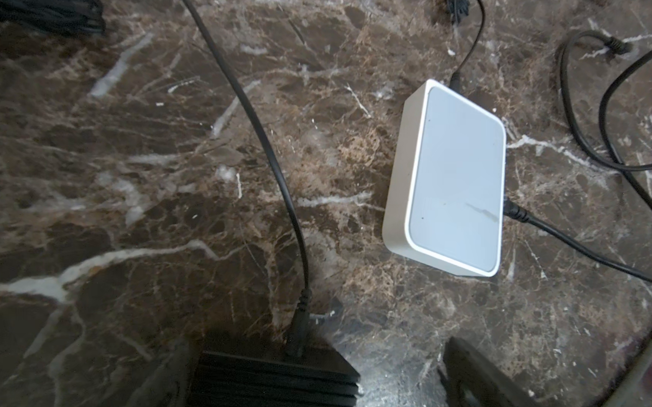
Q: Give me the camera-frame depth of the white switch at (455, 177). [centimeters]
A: 15.9 cm
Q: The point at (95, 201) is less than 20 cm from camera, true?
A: yes
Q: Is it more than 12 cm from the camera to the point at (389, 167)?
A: yes
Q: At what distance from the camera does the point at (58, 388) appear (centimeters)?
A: 9.4 cm
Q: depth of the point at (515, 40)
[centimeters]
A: 25.0 cm
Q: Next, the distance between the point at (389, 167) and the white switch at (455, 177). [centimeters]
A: 3.9 cm
